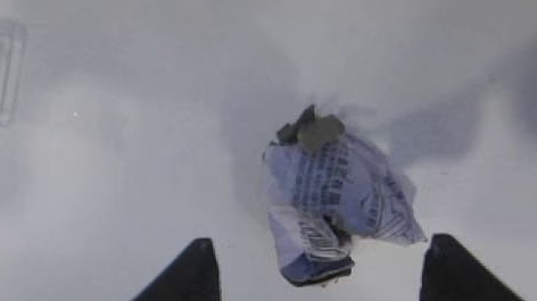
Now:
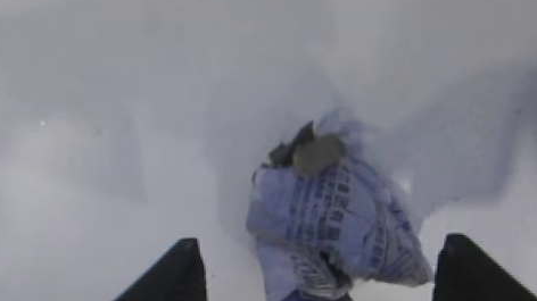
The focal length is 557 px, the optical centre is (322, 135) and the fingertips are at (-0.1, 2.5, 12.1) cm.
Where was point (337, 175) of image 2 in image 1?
[337, 150]
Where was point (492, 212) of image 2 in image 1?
[467, 168]
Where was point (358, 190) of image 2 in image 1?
[356, 163]
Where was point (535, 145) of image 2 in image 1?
[509, 112]
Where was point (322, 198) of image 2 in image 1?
[324, 169]
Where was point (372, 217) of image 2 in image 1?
[368, 185]
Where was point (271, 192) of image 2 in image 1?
[279, 166]
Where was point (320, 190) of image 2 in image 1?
[322, 163]
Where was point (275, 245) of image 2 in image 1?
[284, 213]
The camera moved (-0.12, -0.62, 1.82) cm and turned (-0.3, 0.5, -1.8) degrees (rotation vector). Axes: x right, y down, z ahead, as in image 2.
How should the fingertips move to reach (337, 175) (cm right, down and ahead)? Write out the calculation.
Same point in image 1: (337, 150)
Lens distortion: small
Corrected for the turn = (337, 150) rotated by (0.3, -0.5, 1.8) degrees = (332, 147)
Disparity in y = 147 - 175 = -28 px
Pixels from centre = 147 - 135 = 12 px
Depth = (focal length * move down - pixels from centre * move ahead) / disparity = (557 * (-0.62) - 12 * 1.82) / (-28) = (-345.34 - 21.84) / (-28) = -367.18 / (-28) = 13.1 cm
Right of the camera = (x - centre x) * depth / focal length = (337 - 322) * 13.1 / 557 = 0.4 cm
Down from the camera = (y - centre y) * depth / focal length = (175 - 135) * 13.1 / 557 = 0.9 cm
Offset = (right, down, depth) - fingertips = (0.4, 0.9, 13.1) - (-0.1, 2.5, 12.1) = (0.5, -1.6, 1.0) cm
Would closing now pinch that exact spot? no
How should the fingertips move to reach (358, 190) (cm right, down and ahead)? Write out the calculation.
Same point in image 1: (356, 163)
Lens distortion: small
Corrected for the turn = (356, 163) rotated by (0.3, -0.5, 1.8) degrees = (350, 161)
Disparity in y = 161 - 190 = -29 px
Pixels from centre = 161 - 135 = 26 px
Depth = (focal length * move down - pixels from centre * move ahead) / disparity = (557 * (-0.62) - 26 * 1.82) / (-29) = (-345.34 - 47.32) / (-29) = -392.66 / (-29) = 13.5 cm
Right of the camera = (x - centre x) * depth / focal length = (358 - 322) * 13.5 / 557 = 0.9 cm
Down from the camera = (y - centre y) * depth / focal length = (190 - 135) * 13.5 / 557 = 1.3 cm
Offset = (right, down, depth) - fingertips = (0.9, 1.3, 13.5) - (-0.1, 2.5, 12.1) = (1.0, -1.2, 1.4) cm
Would closing now pinch that exact spot? no
